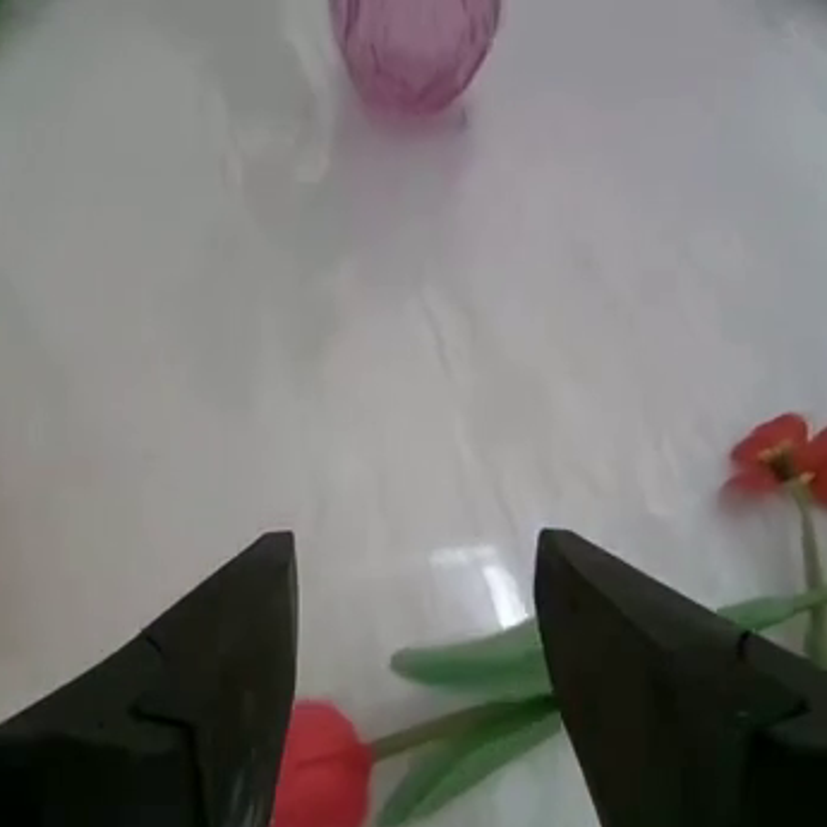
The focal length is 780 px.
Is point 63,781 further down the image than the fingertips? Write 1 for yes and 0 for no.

1

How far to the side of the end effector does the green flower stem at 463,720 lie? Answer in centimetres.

right: 2 cm

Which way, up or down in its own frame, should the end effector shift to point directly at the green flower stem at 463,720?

down

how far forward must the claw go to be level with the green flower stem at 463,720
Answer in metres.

0.07 m

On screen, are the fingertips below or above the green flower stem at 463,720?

above

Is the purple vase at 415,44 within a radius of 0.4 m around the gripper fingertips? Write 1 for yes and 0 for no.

1

